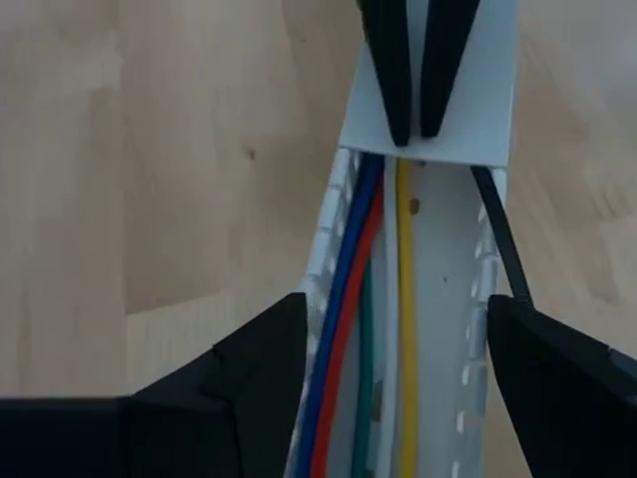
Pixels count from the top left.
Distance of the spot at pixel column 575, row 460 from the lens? 2.6 inches
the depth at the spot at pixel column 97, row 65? 9.2 inches
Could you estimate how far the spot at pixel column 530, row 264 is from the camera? 6.2 inches
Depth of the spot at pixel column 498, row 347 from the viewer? 3.7 inches
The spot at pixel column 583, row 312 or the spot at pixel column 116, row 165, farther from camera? the spot at pixel column 116, row 165
